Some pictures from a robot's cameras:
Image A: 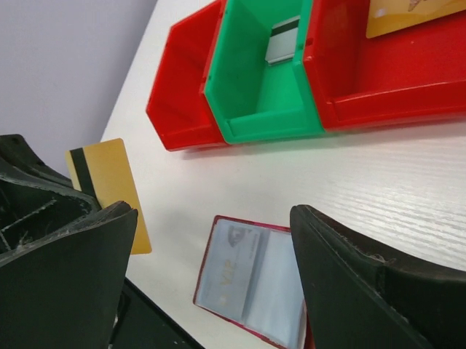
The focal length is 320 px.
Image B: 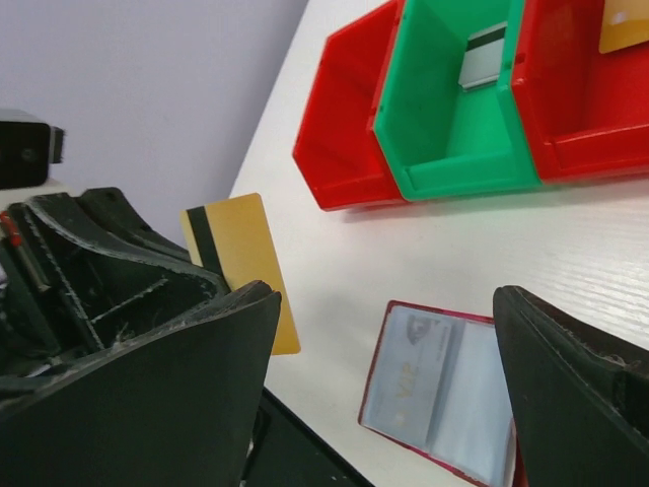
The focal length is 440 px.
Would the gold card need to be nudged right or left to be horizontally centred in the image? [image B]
left
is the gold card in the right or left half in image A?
right
